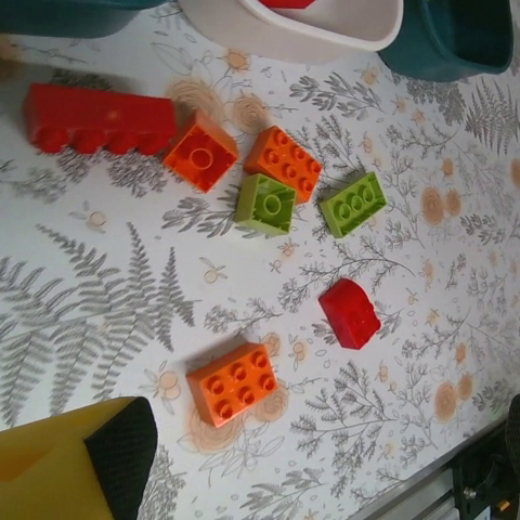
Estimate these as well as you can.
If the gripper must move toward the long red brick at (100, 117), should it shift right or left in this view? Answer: Left.
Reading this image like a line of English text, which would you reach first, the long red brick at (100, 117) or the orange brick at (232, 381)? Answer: The long red brick.
